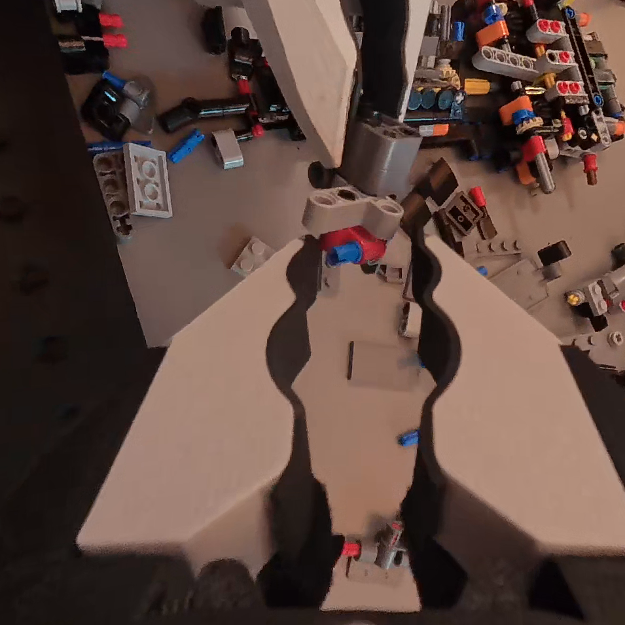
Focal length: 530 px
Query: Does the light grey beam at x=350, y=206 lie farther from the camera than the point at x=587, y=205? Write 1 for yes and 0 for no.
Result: 0
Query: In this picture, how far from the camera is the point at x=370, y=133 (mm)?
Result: around 127 mm
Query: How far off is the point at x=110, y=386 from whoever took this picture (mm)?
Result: around 167 mm
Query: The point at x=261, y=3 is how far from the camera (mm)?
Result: around 114 mm
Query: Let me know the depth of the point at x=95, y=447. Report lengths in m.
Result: around 0.079 m
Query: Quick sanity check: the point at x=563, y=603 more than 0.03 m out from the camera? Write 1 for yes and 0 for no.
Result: 1
